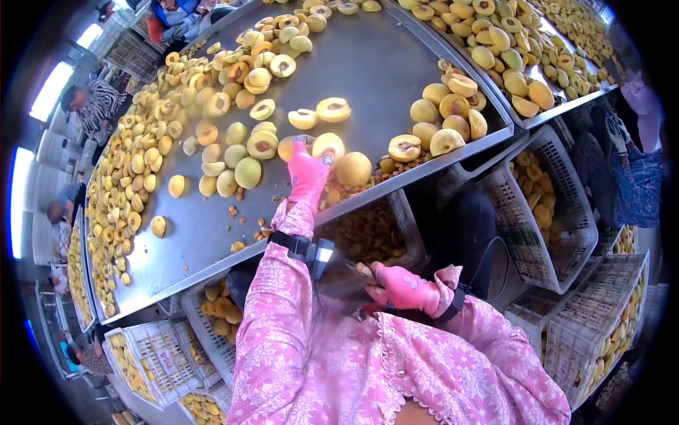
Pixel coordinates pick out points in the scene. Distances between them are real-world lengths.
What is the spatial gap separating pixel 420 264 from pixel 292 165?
368 mm

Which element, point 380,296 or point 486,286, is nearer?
point 380,296

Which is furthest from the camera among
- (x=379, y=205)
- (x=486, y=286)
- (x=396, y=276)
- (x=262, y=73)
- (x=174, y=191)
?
(x=379, y=205)

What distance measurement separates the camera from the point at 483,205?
13.52 inches

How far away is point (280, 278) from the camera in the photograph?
29.0 cm

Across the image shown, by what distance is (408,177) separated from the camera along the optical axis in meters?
0.37

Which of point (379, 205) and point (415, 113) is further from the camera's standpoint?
point (379, 205)

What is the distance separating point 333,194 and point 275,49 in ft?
1.75

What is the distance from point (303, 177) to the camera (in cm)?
34.5

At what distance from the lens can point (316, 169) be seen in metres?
0.35

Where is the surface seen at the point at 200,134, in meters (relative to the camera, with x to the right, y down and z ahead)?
(-0.417, -0.230, 0.501)

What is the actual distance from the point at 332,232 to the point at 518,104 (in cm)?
69.6

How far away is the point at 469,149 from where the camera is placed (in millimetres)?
357

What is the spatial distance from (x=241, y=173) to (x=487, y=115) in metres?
0.61

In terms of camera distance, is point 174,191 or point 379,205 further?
point 379,205

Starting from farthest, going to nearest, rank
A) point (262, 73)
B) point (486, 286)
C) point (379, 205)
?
1. point (379, 205)
2. point (262, 73)
3. point (486, 286)

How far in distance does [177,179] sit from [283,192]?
0.40 meters

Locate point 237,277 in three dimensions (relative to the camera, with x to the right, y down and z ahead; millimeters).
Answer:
(-223, 131, 405)

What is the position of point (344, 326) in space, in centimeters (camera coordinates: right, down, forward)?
(0.0, 21.5, 37.8)

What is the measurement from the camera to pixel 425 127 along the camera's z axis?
39.4 cm

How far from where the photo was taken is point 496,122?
0.38m

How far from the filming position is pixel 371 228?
0.72 m

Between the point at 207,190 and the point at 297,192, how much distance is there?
0.32 metres
